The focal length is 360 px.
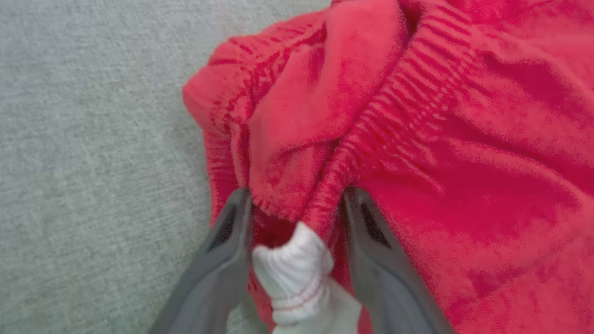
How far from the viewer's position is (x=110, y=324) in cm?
8.1

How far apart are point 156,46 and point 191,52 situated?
13 millimetres

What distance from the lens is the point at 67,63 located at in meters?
0.113

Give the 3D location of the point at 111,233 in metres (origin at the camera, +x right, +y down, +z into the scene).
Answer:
(-0.046, 0.017, 0.091)

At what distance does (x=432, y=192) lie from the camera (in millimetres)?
101

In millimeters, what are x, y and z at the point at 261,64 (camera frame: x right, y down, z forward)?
(-10, -30, 104)

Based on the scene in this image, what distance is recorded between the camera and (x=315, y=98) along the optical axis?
94mm

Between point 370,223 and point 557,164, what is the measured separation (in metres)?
0.052

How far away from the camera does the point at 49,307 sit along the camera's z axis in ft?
0.257

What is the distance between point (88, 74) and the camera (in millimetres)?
114

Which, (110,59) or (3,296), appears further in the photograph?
(110,59)

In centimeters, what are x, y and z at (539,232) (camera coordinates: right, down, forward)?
(6.2, 1.7, 9.4)

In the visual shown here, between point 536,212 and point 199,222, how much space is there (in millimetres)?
89

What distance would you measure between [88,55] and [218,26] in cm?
5.4

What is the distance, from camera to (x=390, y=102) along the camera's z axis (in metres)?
0.094

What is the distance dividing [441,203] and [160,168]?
0.261ft

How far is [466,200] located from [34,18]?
15.2 centimetres

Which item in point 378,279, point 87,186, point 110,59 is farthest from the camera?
point 110,59

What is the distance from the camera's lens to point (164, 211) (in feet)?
0.322

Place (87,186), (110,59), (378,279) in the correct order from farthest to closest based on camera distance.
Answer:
(110,59), (87,186), (378,279)

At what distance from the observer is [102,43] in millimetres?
123

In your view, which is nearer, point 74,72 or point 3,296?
point 3,296

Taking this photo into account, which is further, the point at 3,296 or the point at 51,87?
the point at 51,87
